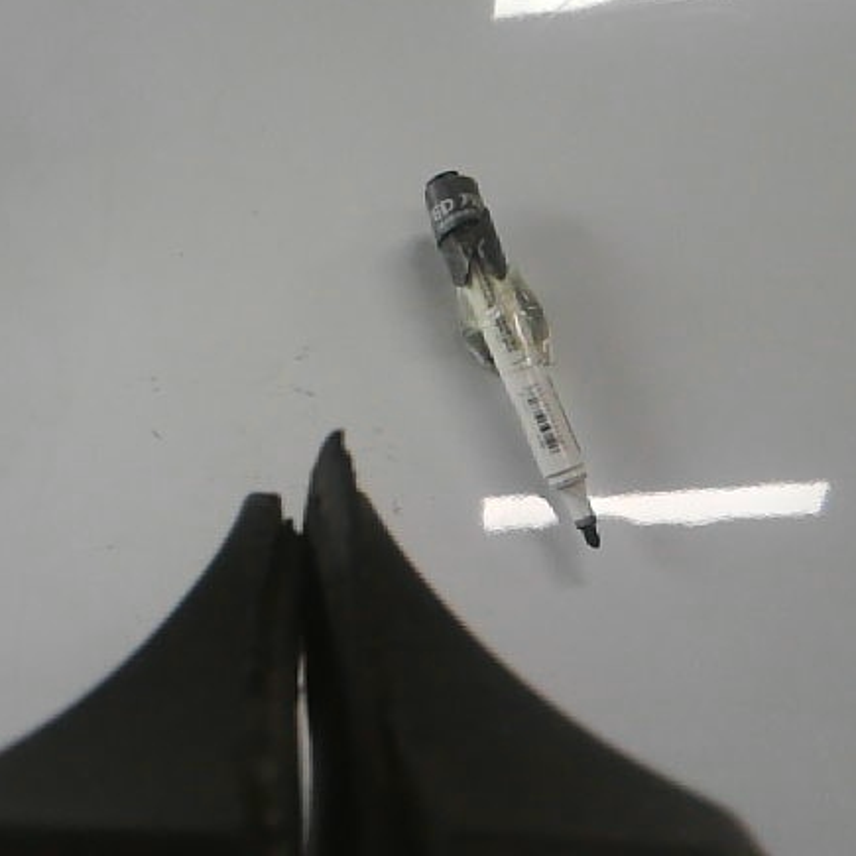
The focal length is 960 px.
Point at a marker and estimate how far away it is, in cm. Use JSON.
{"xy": [498, 309], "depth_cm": 32.8}
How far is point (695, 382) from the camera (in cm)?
34.1
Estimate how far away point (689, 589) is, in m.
0.324
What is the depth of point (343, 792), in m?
0.081
